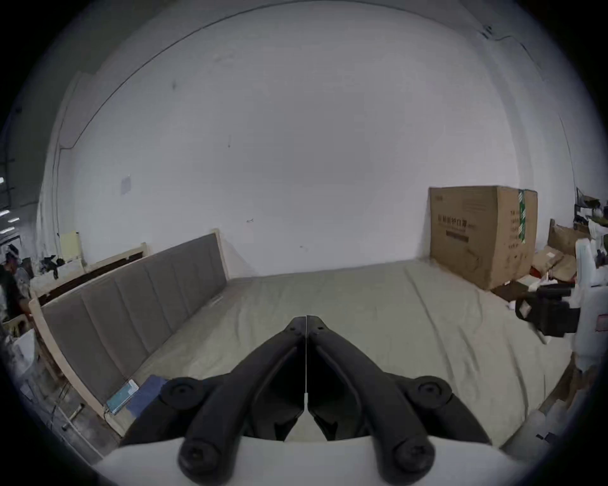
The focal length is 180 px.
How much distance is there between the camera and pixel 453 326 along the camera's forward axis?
44.7 cm

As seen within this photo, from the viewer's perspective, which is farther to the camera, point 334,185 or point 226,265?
point 226,265

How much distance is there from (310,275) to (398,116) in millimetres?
1250

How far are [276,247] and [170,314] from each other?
0.768 metres

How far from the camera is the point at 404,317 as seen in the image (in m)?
0.581

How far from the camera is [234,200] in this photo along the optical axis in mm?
1146

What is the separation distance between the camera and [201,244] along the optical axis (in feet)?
3.169

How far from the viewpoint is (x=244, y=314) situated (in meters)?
0.770

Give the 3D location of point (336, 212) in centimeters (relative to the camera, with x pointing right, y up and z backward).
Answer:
(20.6, 19.7, -111.9)

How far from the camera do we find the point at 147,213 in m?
1.219

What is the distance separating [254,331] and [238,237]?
2.428 ft

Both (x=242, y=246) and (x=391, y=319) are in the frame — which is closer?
(x=391, y=319)

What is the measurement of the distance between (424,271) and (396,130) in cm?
92.8

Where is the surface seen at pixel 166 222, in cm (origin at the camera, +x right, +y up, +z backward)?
(-115.5, 18.1, -122.3)

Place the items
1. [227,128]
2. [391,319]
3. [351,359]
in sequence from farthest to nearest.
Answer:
[227,128], [391,319], [351,359]

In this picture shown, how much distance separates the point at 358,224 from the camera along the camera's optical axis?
1127 mm

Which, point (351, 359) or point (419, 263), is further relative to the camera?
point (419, 263)

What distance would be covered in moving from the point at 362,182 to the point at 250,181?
0.723 m

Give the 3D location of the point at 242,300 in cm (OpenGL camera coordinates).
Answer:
(-33.2, -30.4, -90.2)

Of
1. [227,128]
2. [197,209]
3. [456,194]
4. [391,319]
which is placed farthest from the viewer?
[197,209]

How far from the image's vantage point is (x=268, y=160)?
1072 mm

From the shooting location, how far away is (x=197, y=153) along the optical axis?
1.080 m

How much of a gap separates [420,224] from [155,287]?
155.7 centimetres
